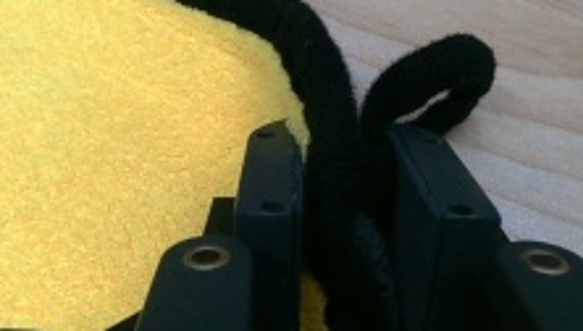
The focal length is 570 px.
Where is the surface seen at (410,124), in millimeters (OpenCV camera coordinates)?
(22, -7, 104)

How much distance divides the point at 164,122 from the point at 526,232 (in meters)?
0.075

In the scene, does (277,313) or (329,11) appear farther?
(329,11)

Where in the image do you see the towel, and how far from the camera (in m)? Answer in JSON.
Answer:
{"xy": [1, 140], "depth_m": 0.119}

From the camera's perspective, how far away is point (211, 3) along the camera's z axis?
130 millimetres

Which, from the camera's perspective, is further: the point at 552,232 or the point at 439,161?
the point at 552,232

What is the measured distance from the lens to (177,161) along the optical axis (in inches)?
4.17

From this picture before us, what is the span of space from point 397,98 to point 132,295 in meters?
0.056

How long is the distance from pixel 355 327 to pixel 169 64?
0.076 m

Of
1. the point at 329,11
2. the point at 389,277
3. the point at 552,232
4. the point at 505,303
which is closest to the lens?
the point at 505,303

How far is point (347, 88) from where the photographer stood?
10.0 cm

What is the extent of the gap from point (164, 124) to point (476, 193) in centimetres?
6.7

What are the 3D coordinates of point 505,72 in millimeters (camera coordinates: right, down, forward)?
(48, -21, 128)

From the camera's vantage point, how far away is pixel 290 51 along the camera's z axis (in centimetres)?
11.6

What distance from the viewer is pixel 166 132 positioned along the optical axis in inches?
4.54

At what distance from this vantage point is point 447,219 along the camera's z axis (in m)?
0.070

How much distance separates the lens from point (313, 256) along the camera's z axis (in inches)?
3.44

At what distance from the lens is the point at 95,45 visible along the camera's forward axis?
0.133 m
